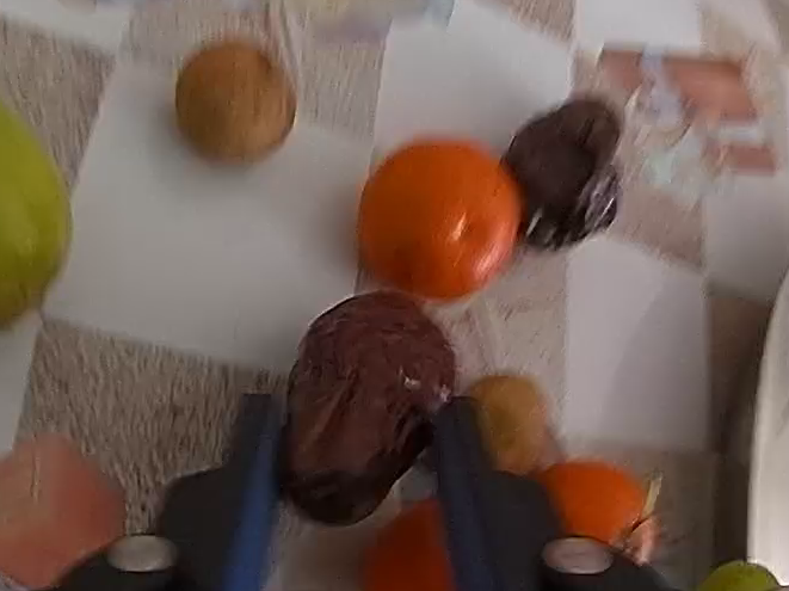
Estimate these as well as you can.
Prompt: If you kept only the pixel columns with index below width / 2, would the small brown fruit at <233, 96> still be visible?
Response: yes

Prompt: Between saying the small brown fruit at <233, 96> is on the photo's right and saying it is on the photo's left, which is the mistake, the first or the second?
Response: the first

